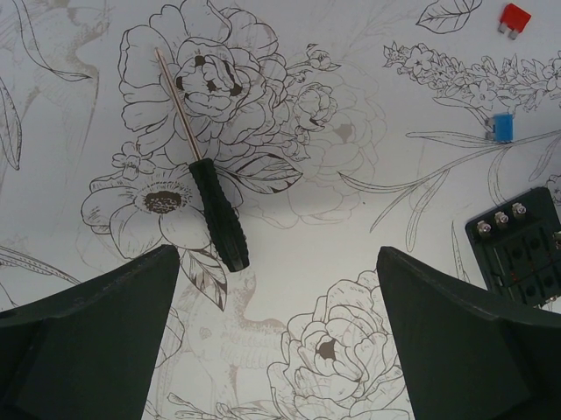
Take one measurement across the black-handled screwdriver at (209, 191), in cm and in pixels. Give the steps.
Actual size ~ 14.8 cm
Edge pixels: (156, 48), (240, 271)
Size in pixels = sqrt((240 - 156)**2 + (271 - 48)**2) = 238 px
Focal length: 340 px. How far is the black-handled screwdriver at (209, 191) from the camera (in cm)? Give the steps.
Distance = focal length * actual size / size in pixels = 340 * 14.8 / 238 = 21.1 cm
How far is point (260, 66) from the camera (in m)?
0.223
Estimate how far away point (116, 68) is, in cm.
21.1
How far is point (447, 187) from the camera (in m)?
0.248
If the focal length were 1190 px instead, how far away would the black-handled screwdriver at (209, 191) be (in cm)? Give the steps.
Distance = focal length * actual size / size in pixels = 1190 * 14.8 / 238 = 74.0 cm
